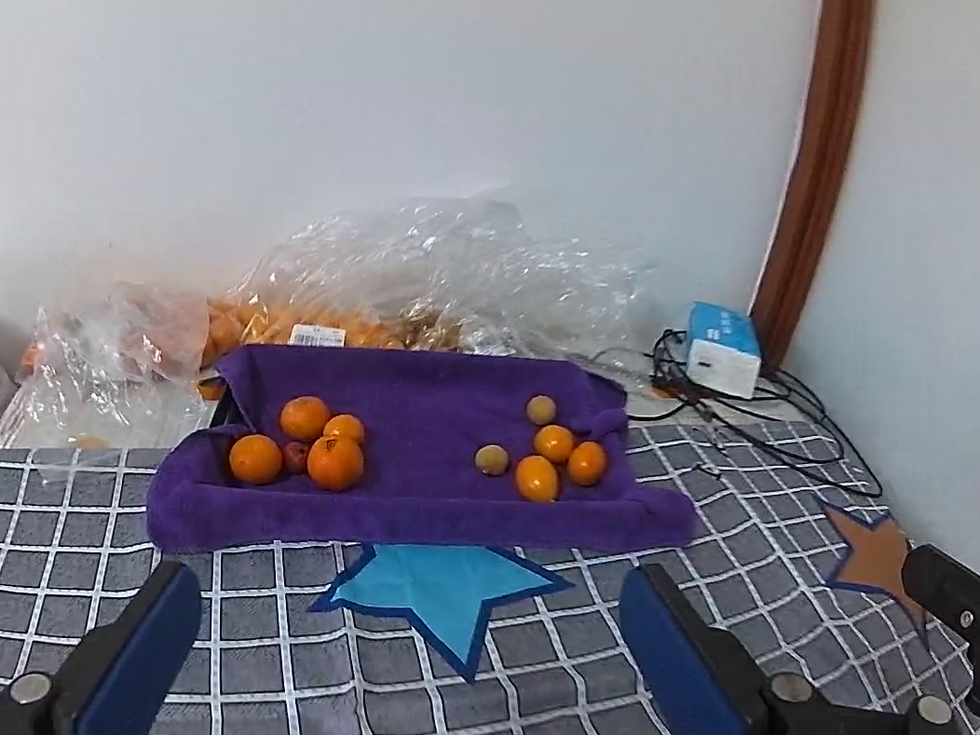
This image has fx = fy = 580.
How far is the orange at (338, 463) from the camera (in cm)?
42.7
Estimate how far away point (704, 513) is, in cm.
43.7
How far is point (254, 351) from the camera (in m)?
0.531
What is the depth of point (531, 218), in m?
0.635
